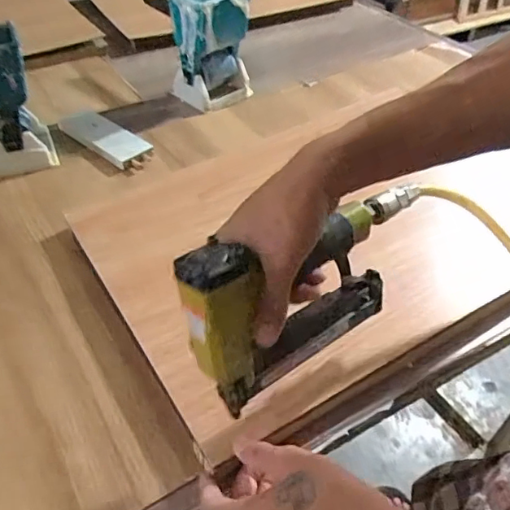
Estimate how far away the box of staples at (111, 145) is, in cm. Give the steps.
Endpoints: (57, 123), (152, 149)
Real size ~ 15.0 cm
Size in pixels = sqrt((152 - 57)**2 + (149 - 123)**2) = 98 px
Focal length ~ 520 px
Depth = focal length * real size / size in pixels = 520 * 15.0 / 98 = 79.6 cm
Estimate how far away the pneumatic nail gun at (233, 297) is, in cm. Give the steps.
Endpoints: (188, 334), (382, 285)
Real size ~ 15.9 cm
Size in pixels = sqrt((382 - 188)**2 + (334 - 285)**2) = 200 px
Depth = focal length * real size / size in pixels = 520 * 15.9 / 200 = 41.3 cm
